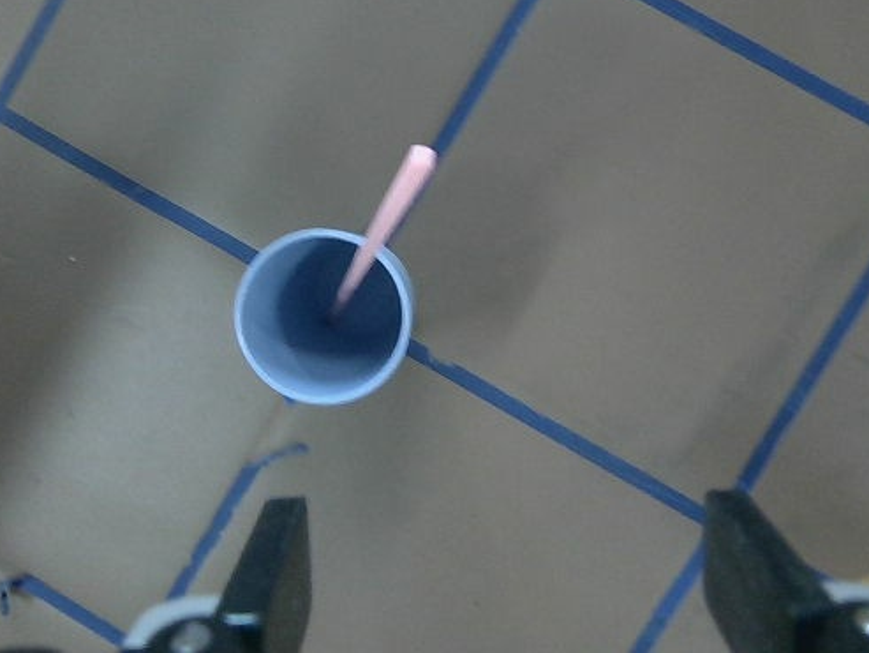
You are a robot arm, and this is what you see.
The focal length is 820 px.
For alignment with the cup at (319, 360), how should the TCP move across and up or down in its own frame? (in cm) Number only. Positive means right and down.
-7.6, 4.0

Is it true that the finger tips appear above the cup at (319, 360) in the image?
no

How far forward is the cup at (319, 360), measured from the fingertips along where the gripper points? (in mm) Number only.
262

